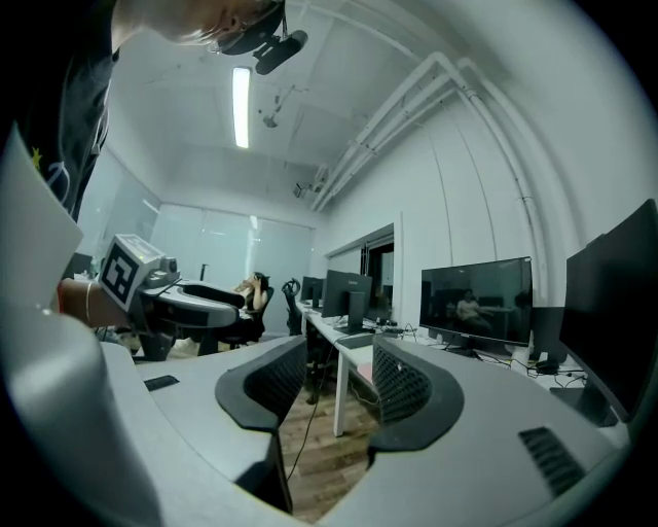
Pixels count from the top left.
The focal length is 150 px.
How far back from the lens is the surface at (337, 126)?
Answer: about 2.06 m
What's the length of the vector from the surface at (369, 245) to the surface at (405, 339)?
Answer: about 1.49 m
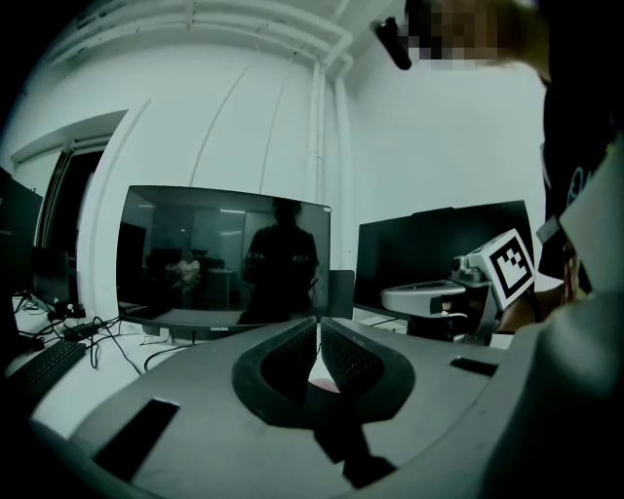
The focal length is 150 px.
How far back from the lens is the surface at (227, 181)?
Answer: about 0.54 m
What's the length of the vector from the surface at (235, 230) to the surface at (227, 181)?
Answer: about 0.35 m
